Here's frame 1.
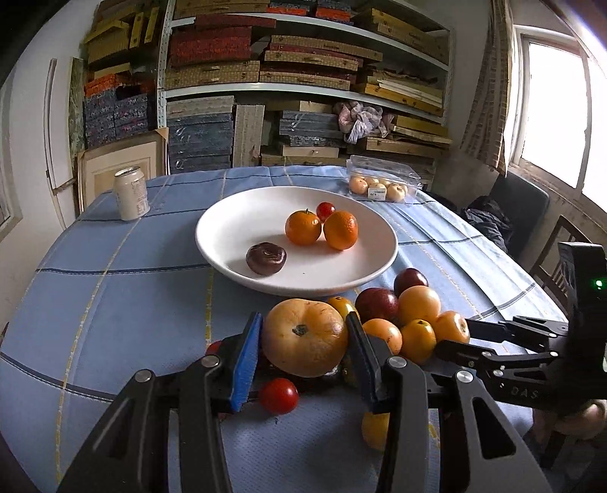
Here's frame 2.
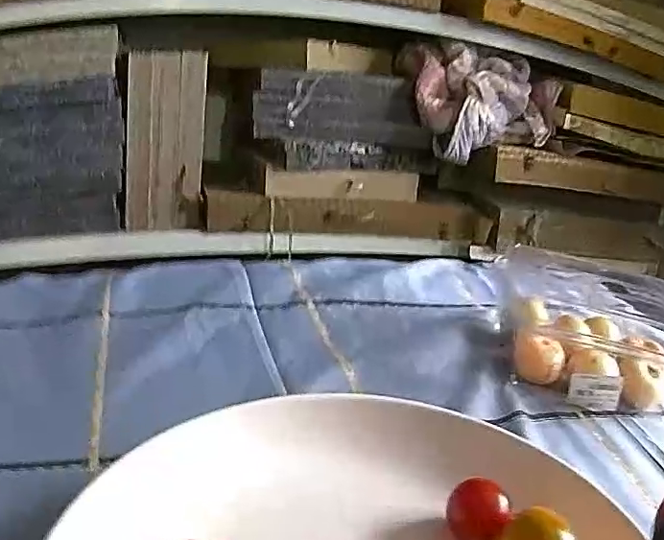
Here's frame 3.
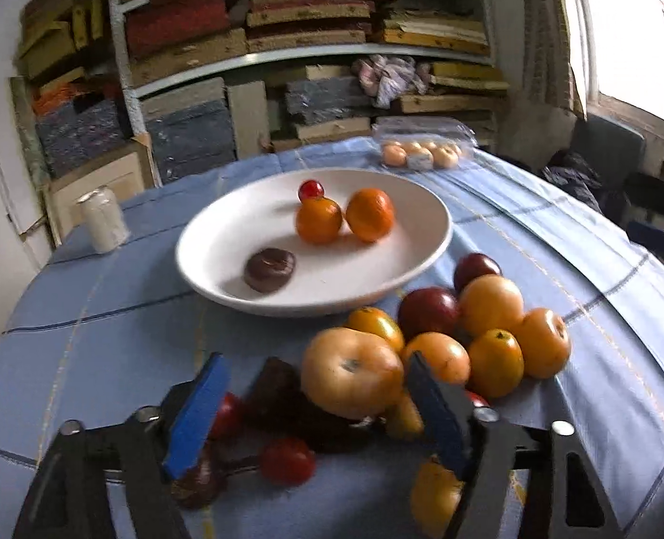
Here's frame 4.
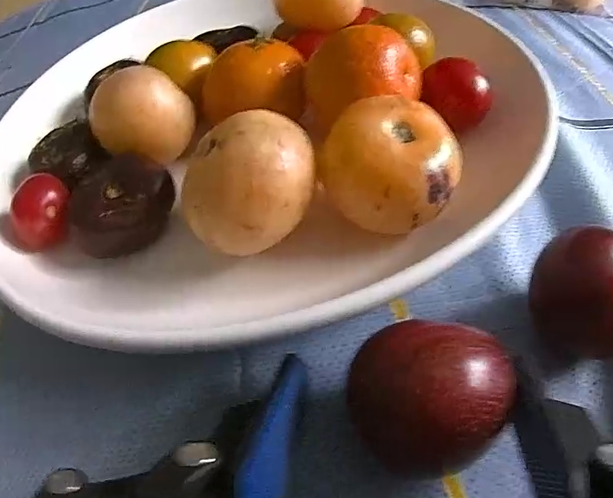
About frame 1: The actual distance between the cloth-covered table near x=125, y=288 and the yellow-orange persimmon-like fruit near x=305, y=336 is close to 23.5cm.
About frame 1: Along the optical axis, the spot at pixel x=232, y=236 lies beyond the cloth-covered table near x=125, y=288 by 9.1cm.
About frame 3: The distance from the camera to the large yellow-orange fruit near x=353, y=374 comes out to 11.7cm.
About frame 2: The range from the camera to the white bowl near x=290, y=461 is 26.3cm.
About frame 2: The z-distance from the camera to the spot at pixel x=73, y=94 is 110.2cm.
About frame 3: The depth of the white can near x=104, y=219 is 31.2cm.
